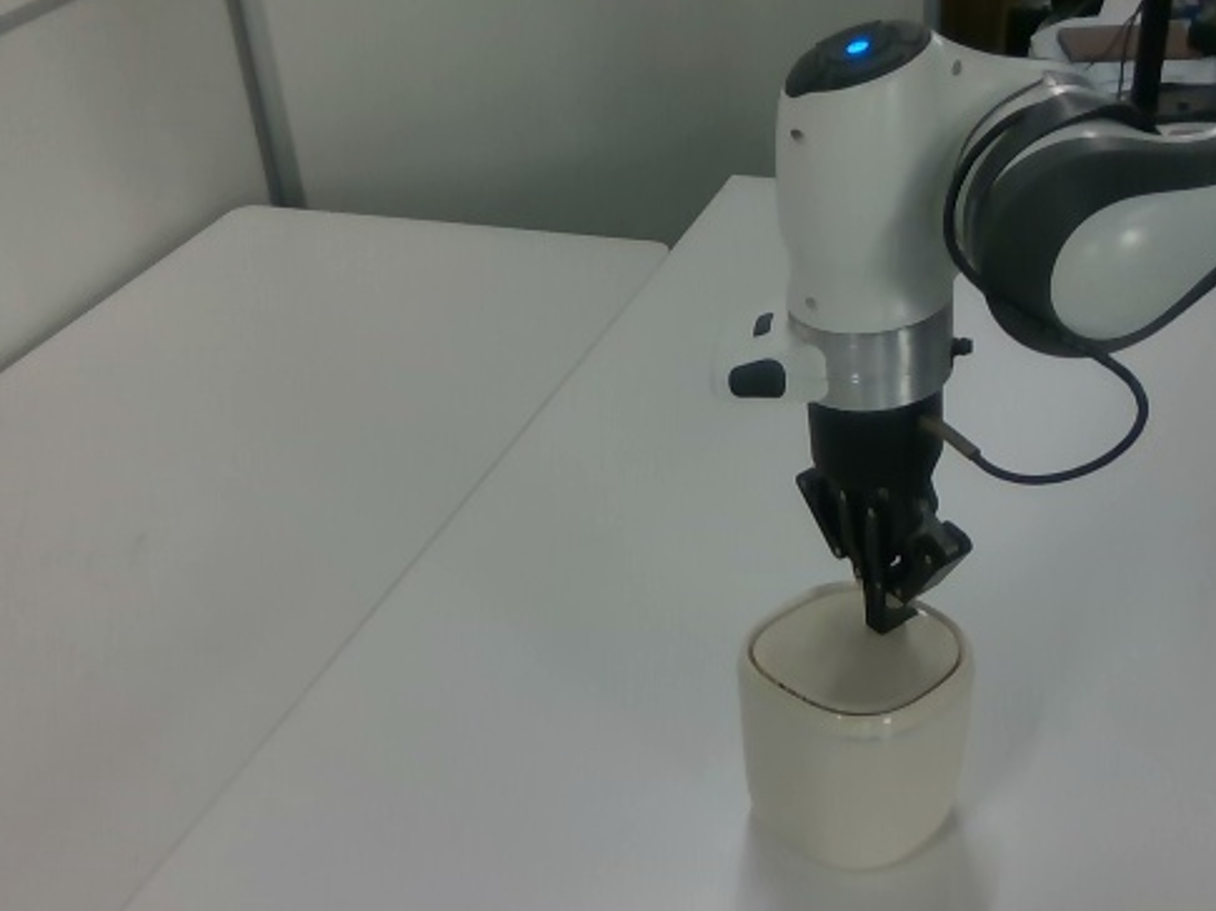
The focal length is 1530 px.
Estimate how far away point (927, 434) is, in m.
0.829
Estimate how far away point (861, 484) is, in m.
0.840
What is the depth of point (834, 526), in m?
0.927
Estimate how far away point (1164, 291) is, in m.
0.676
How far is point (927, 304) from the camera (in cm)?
77.2
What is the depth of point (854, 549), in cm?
91.7
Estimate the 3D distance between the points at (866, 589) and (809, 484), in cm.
7.3
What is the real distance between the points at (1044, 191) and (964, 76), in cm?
9.3
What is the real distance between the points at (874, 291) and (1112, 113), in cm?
13.6
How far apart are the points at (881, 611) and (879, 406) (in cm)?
16.9
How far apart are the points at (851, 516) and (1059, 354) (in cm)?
20.2
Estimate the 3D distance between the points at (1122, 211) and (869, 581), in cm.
32.0
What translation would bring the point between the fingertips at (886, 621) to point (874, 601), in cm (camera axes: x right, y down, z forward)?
-1.0, -1.3, -1.2
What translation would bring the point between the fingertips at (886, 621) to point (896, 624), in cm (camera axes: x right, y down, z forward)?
0.3, 0.1, -2.0
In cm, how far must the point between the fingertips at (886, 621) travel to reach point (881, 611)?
2.5
